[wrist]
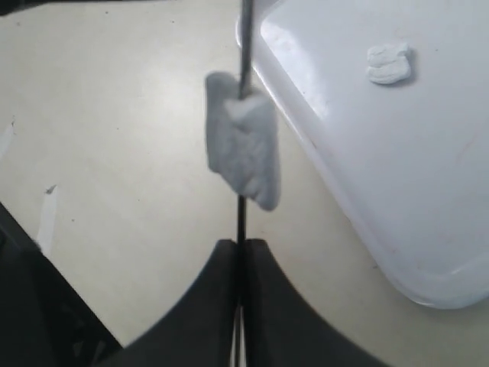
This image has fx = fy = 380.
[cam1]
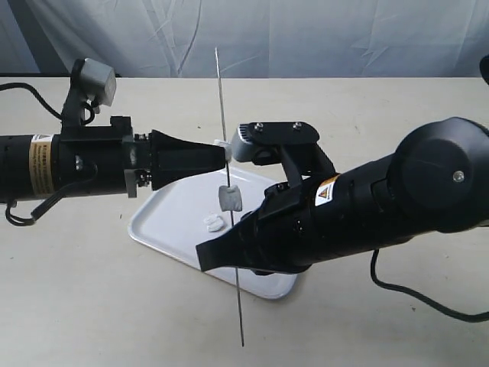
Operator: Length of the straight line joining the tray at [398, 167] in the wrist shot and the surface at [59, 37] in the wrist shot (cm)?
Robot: The real-world distance between the tray at [398, 167] in the wrist shot and the surface at [59, 37] in the wrist shot is approximately 36.1 cm.
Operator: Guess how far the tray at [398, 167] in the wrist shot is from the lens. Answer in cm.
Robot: From the lens, the tray at [398, 167] in the wrist shot is about 23.3 cm away.
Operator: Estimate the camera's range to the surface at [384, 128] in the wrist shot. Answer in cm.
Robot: The surface at [384, 128] in the wrist shot sits 24.0 cm from the camera.
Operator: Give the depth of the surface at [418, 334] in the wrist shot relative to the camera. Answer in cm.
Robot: The surface at [418, 334] in the wrist shot is at a depth of 21.3 cm.
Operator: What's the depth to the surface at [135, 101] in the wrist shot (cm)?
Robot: The camera is separated from the surface at [135, 101] in the wrist shot by 33.7 cm.
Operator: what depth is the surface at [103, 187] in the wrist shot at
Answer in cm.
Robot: The distance between the lens and the surface at [103, 187] in the wrist shot is 33.5 cm.
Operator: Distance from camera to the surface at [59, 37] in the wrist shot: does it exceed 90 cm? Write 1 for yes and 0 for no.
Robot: 0
